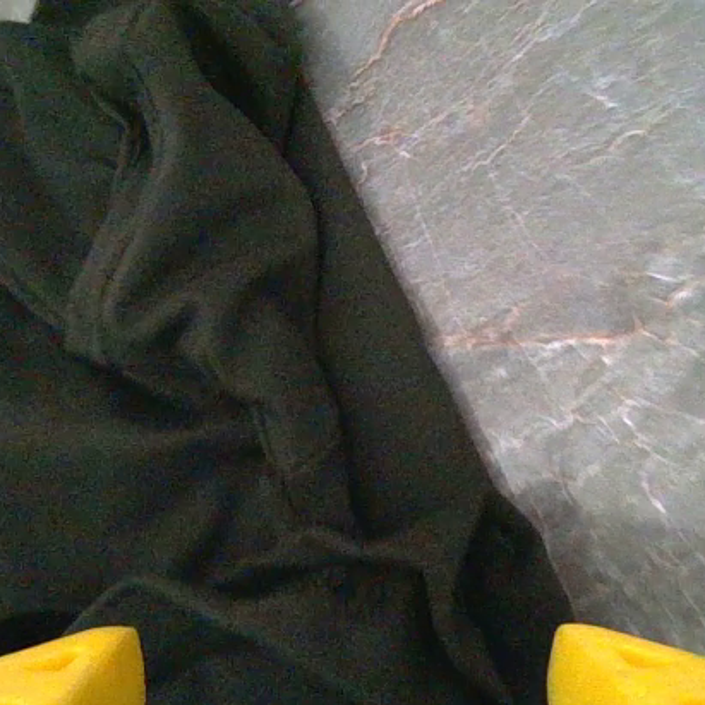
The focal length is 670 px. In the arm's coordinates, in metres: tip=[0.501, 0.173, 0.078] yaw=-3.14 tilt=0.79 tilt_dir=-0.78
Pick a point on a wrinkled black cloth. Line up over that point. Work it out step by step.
Wrinkled black cloth: pixel (199, 395)
Where the gripper would land: (438, 618)
Gap right in the image ~ -0.067 m
Gap up in the image ~ 0.043 m
Image right, in the arm's axes = (cos(yaw), sin(yaw)) = (cos(-3.14), sin(-3.14)) = (-1.000, -0.002)
Image up, in the arm's axes = (-sin(yaw), cos(yaw)) = (0.002, -1.000)
Move = gap right * image right + gap up * image up = -0.067 * (-1.000, -0.002) + 0.043 * (0.002, -1.000) = (0.067, -0.043) m
New position = tip + move = (0.501, 0.173) + (0.067, -0.043) = (0.568, 0.130) m
Distance to move = sqrt(0.067**2 + (-0.043)**2) = 0.080 m
Lined up before moving (within 0.02 m)? 0.080 >= 0.02, so no
